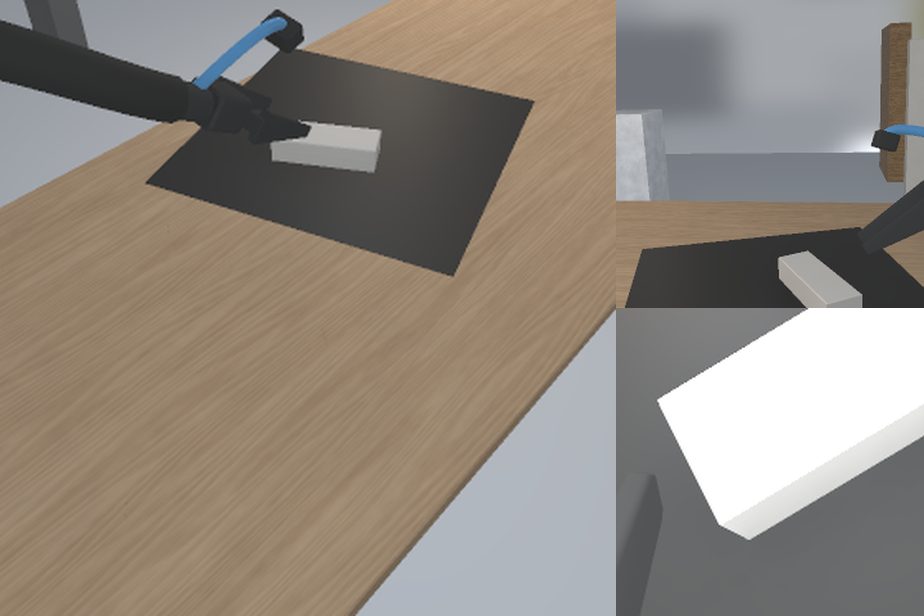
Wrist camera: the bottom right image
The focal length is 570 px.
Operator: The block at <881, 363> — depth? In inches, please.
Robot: Approximately 7 in
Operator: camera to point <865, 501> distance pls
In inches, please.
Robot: Approximately 8 in
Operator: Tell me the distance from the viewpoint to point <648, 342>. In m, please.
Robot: Approximately 0.26 m
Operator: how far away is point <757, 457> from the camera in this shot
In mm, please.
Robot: Approximately 191 mm
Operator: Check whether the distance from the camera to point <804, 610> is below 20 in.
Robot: Yes
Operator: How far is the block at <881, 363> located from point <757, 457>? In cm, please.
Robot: Approximately 5 cm
